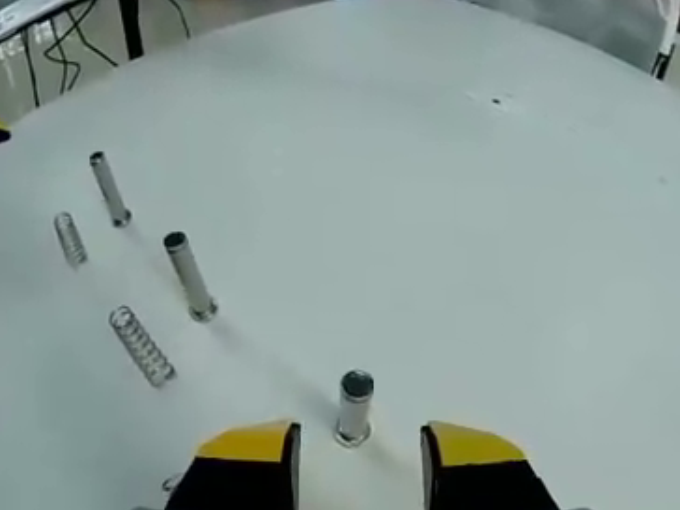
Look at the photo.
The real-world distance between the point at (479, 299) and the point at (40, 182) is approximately forty-two centimetres.
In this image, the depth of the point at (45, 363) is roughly nineteen centimetres.
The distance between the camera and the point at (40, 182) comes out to thirty-two centimetres.
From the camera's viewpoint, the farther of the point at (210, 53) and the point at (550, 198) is the point at (210, 53).
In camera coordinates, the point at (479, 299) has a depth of twenty-four centimetres.
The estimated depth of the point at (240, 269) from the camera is twenty-five centimetres.
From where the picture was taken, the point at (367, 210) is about thirty centimetres away.
